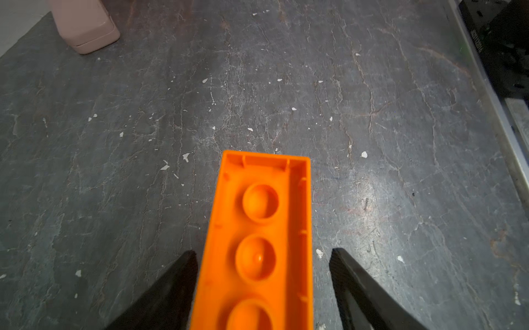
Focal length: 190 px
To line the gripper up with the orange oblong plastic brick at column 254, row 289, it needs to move 0.3 centimetres left.
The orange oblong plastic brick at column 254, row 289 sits 5.8 centimetres from the camera.
